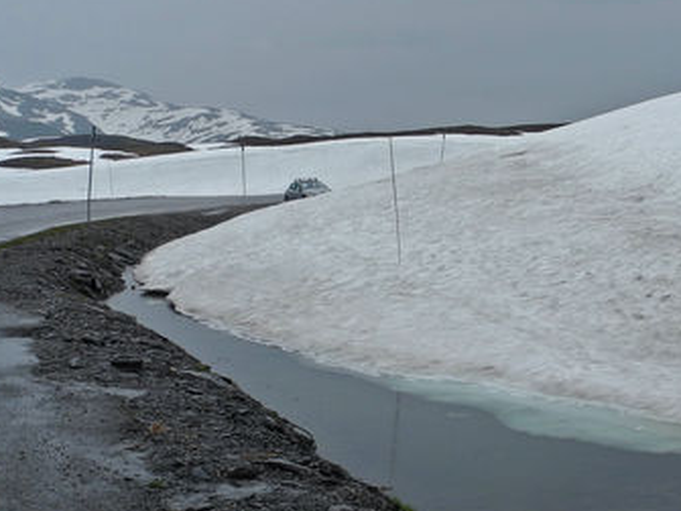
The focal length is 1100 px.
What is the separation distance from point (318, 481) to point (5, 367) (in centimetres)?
585

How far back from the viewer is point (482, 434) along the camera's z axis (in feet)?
48.1

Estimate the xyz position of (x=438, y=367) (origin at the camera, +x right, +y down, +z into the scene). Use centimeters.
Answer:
(171, 196, 1911)

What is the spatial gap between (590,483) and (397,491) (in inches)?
86.1

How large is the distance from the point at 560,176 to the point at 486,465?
20.7 m

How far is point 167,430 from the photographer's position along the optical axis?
11.3 metres

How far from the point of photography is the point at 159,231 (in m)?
48.0

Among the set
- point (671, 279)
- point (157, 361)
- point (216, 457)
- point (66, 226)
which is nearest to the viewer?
point (216, 457)

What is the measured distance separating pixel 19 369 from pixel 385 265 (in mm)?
13576

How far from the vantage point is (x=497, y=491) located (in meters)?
12.0

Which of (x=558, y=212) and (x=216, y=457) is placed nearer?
(x=216, y=457)

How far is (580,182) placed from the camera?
3122 cm

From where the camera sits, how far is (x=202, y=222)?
5173 centimetres

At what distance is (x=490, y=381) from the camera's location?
17.9 metres

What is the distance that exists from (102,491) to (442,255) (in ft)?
59.8

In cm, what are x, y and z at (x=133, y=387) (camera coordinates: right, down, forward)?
(-249, 162, 1382)

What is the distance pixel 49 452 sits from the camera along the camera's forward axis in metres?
10.1

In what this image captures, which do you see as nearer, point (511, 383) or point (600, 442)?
point (600, 442)

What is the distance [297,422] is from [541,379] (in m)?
4.22

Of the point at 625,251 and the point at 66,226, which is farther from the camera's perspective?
the point at 66,226

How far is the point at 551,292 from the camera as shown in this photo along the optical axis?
2211 centimetres

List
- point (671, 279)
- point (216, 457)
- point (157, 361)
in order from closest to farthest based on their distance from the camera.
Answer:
1. point (216, 457)
2. point (157, 361)
3. point (671, 279)

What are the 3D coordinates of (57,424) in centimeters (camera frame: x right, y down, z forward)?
(-276, 168, 1128)
